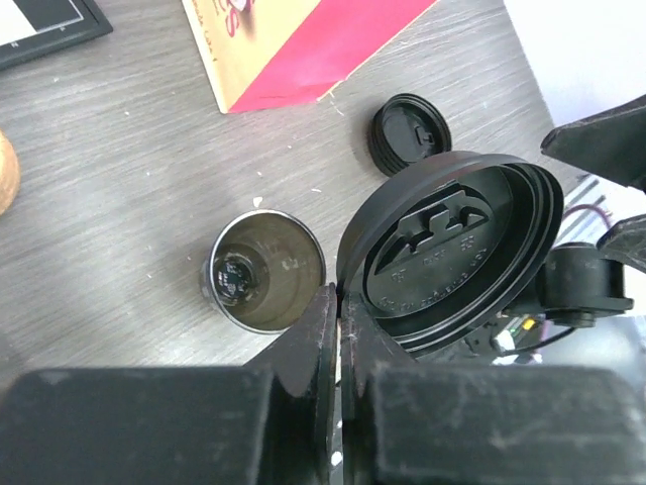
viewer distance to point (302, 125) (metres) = 0.451
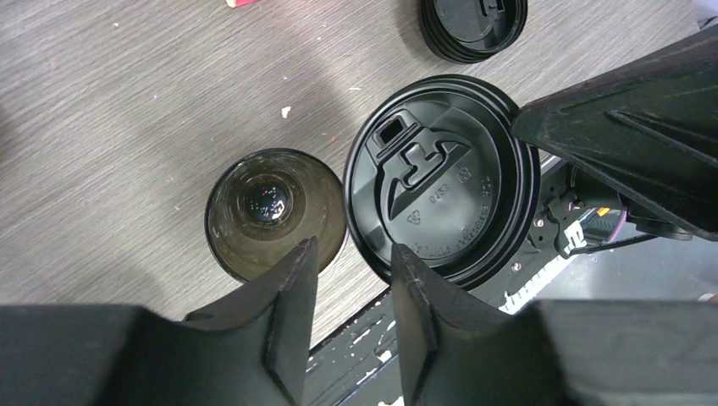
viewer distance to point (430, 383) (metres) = 0.070
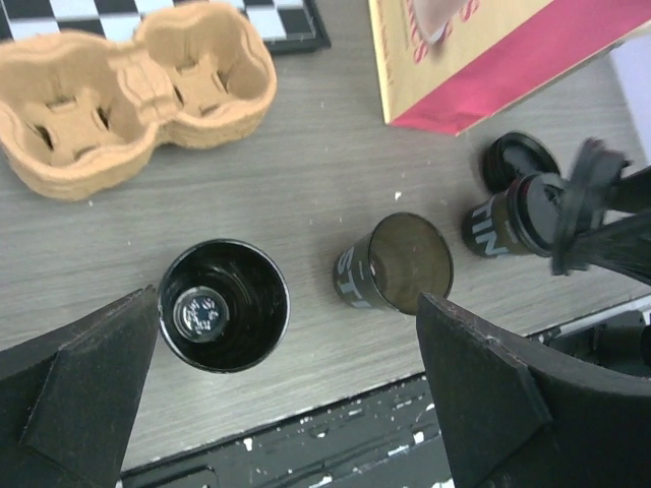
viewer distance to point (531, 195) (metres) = 0.446
